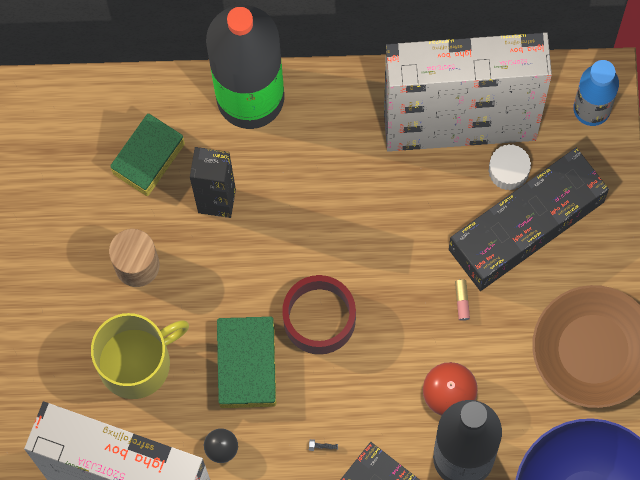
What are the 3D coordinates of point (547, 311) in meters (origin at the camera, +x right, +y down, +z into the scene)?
(0.284, 0.089, 3.323)

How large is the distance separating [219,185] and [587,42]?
769 mm

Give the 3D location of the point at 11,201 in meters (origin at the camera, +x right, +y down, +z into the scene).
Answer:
(-0.393, -0.049, 3.389)

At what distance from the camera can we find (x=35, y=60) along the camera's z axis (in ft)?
12.417

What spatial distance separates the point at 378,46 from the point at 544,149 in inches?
17.68

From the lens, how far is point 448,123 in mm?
3292

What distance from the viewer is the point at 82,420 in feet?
9.920

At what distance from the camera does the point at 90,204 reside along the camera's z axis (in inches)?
133.33

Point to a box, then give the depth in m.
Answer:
(213, 182), 3.217 m

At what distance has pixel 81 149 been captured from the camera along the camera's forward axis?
134.02 inches

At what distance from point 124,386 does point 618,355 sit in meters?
0.619

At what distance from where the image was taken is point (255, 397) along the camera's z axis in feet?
10.796

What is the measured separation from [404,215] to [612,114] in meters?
0.299

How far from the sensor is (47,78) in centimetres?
342.7

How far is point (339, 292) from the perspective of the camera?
3.328m
